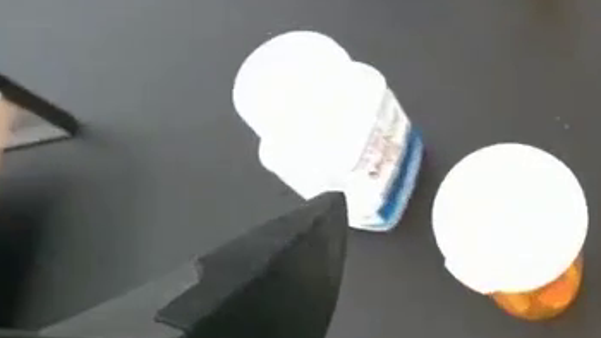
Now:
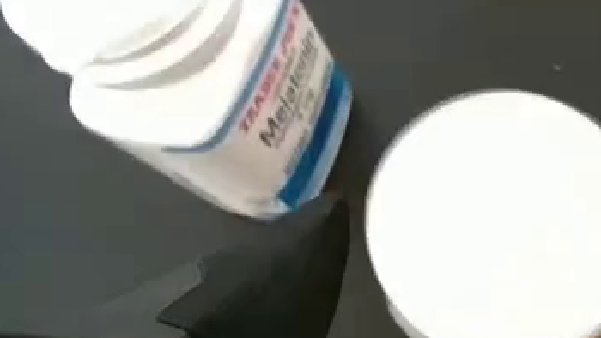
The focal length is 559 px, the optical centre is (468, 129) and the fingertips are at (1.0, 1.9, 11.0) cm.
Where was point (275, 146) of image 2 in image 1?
[376, 180]
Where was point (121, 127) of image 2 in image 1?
[289, 169]
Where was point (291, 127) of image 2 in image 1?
[384, 168]
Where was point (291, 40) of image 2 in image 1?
[386, 115]
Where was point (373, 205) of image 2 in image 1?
[434, 213]
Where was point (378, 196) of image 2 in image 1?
[438, 207]
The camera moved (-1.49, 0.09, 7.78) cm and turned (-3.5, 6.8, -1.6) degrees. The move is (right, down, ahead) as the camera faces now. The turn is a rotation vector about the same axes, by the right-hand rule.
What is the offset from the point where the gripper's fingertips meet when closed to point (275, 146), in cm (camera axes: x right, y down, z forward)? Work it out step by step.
Same point in image 1: (376, 180)
Lens distortion: small
Corrected for the turn = (376, 180) rotated by (3.5, -6.8, 1.6) degrees = (306, 143)
Disparity in x = 306 - 275 = 31 px
Pixels from centre = 306 - 468 = -162 px
Depth = (focal length * move right - pixels from centre * move ahead) / disparity = (559 * (-1.49) - (-162) * 7.78) / 31 = (-832.91 - (-1260.36)) / 31 = 427.45 / 31 = 13.8 cm
Right of the camera = (x - centre x) * depth / focal length = (275 - 468) * 13.8 / 559 = -4.8 cm
Down from the camera = (y - centre y) * depth / focal length = (146 - 129) * 13.8 / 559 = 0.4 cm
Offset = (right, down, depth) - fingertips = (-4.8, 0.4, 13.8) - (1.0, 1.9, 11.0) = (-5.8, -1.5, 2.8) cm
Would closing now pinch that exact spot? no
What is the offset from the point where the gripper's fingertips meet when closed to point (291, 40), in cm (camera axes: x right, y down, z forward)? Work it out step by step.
Same point in image 1: (386, 115)
Lens distortion: small
Corrected for the turn = (386, 115) rotated by (3.5, -6.8, 1.6) degrees = (317, 77)
Disparity in y = 77 - 40 = 37 px
Pixels from centre = 77 - 129 = -52 px
Depth = (focal length * move down - pixels from centre * move ahead) / disparity = (559 * 0.09 - (-52) * 7.78) / 37 = (50.31 - (-404.56)) / 37 = 454.87 / 37 = 12.3 cm
Right of the camera = (x - centre x) * depth / focal length = (291 - 468) * 12.3 / 559 = -3.9 cm
Down from the camera = (y - centre y) * depth / focal length = (40 - 129) * 12.3 / 559 = -2.0 cm
Offset = (right, down, depth) - fingertips = (-3.9, -2.0, 12.3) - (1.0, 1.9, 11.0) = (-4.9, -3.9, 1.3) cm
Would closing now pinch that exact spot? no
